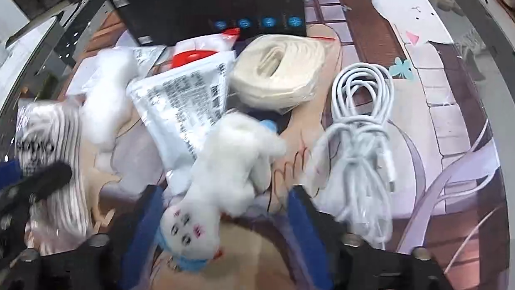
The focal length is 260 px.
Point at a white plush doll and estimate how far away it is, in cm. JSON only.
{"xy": [226, 172], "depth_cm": 12.2}
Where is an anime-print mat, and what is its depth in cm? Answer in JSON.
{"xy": [442, 106], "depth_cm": 13.6}
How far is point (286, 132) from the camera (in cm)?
16.4
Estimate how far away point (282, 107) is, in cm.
15.9
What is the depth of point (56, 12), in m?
1.913
